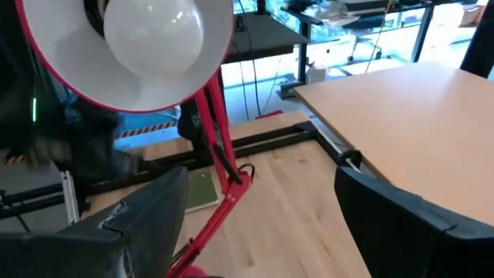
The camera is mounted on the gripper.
> I need the distance between the fingertips and the lightbulb at (150, 23). Use centimeters.
Roughly 12.2 centimeters.
